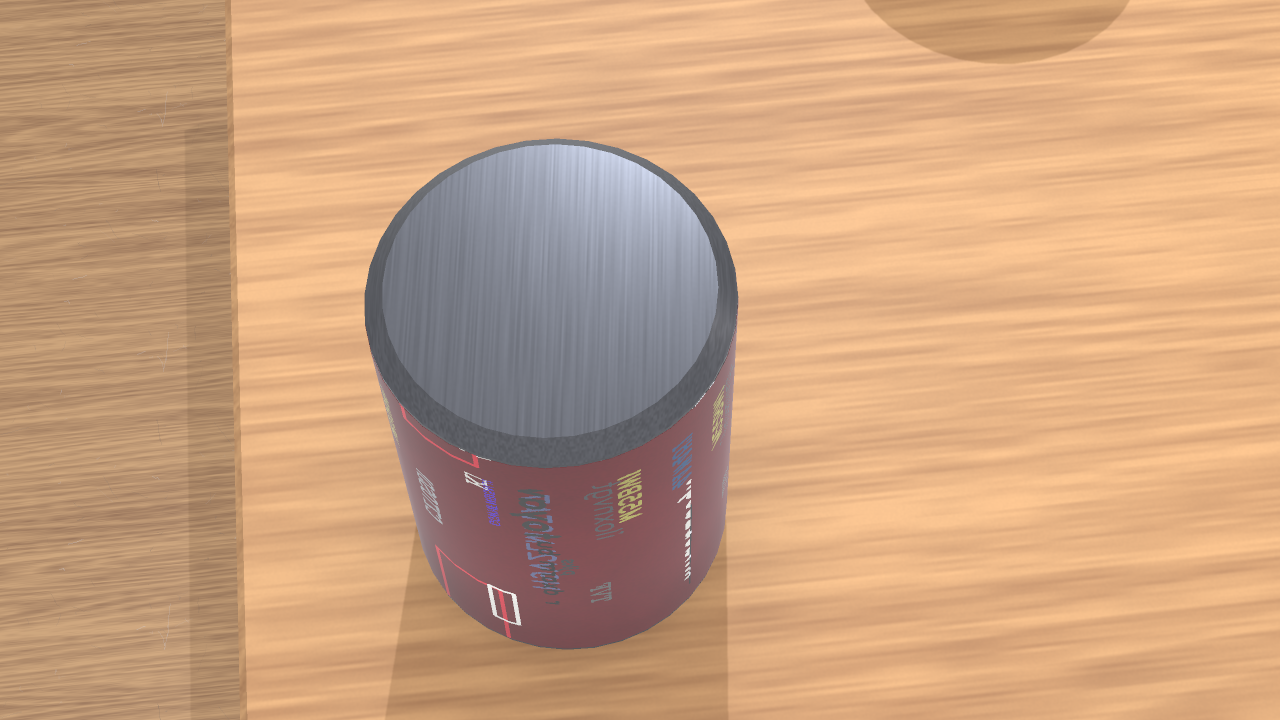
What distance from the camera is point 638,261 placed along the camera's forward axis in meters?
0.427

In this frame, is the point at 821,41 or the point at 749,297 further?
the point at 821,41

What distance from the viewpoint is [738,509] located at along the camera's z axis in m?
0.522

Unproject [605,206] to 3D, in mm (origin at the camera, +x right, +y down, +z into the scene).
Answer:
(-7, -31, 433)

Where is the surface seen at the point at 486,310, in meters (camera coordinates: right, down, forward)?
(-0.030, -0.010, 0.422)

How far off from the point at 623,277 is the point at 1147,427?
169 mm

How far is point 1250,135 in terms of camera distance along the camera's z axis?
0.569 metres

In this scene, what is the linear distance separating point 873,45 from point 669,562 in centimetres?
17.8

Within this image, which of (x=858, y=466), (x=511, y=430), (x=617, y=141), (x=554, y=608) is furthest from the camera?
(x=617, y=141)

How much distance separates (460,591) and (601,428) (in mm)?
98

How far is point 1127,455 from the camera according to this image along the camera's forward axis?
0.527 meters

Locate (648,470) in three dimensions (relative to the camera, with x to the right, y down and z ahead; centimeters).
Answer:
(0.2, 2.2, 42.6)

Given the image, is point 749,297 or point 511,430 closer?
point 511,430

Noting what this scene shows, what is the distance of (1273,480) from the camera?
524 mm

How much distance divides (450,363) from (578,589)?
75 millimetres

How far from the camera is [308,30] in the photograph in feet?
1.931

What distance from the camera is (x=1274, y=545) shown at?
1.693 ft

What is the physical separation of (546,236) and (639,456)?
0.048m

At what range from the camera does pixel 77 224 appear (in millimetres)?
1451

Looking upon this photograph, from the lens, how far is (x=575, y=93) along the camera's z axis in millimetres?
578

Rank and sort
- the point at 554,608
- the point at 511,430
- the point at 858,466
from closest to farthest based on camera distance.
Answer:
the point at 511,430, the point at 554,608, the point at 858,466

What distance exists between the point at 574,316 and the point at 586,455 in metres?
0.029

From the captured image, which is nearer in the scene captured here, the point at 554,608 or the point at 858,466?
the point at 554,608
